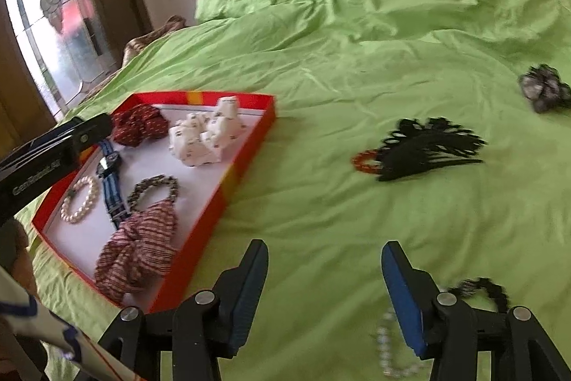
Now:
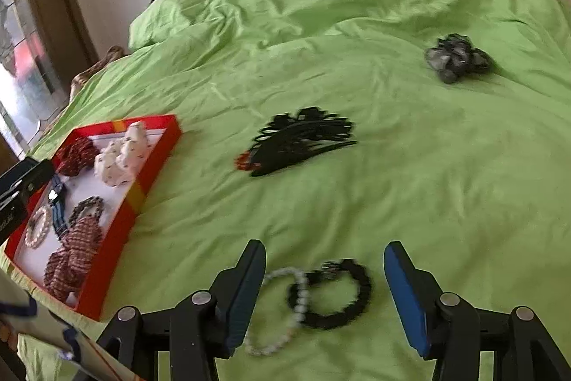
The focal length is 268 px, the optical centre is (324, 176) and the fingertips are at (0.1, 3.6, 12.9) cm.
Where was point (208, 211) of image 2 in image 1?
[328, 213]
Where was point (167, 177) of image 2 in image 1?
[265, 166]
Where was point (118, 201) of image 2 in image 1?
[203, 186]
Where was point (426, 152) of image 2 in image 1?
[532, 179]
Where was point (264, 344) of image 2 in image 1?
[404, 365]
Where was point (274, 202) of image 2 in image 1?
[408, 213]
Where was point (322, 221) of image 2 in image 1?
[458, 238]
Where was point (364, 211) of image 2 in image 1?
[491, 231]
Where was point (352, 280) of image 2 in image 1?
[488, 299]
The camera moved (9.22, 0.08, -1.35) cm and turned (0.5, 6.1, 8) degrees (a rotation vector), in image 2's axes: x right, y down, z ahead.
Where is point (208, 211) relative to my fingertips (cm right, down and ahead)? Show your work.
Match in image 1: (328, 213)
Lens distortion: too large to triangulate
Estimated depth ~ 23.1 cm
Right of the camera ~ -10.7 cm
Down from the camera ~ 3.2 cm
Offset = (right, down, depth) - fingertips = (-10.7, 3.2, 23.1) - (0.1, 3.6, 12.9) = (-10.8, -0.4, 10.2) cm
Between the fingers? no
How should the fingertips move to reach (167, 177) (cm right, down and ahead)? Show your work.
Match in image 1: (265, 166)
Lens distortion: too large to triangulate
Estimated depth ~ 26.7 cm
Right of the camera ~ -17.8 cm
Down from the camera ~ 0.1 cm
Offset = (right, down, depth) - fingertips = (-17.8, 0.1, 26.7) - (0.1, 3.6, 12.9) = (-17.9, -3.5, 13.8) cm
Between the fingers? no
